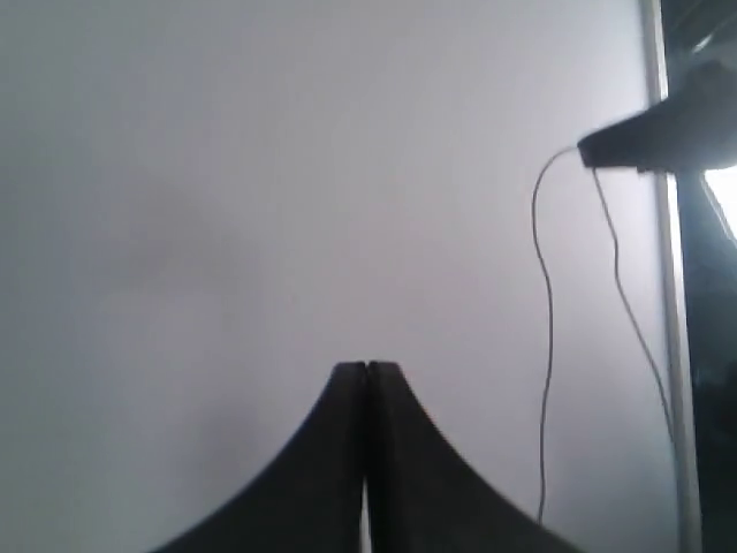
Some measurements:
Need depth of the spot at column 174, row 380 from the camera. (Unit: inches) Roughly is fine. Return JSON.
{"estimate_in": 25}

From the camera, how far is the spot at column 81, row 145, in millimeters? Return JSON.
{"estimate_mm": 614}

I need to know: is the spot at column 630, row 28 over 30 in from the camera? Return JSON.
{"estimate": true}

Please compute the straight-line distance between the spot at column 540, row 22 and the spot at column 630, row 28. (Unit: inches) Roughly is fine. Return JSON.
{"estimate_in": 9}

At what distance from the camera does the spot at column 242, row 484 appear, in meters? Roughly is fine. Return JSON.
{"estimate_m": 0.68}

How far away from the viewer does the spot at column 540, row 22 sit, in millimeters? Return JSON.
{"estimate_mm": 946}

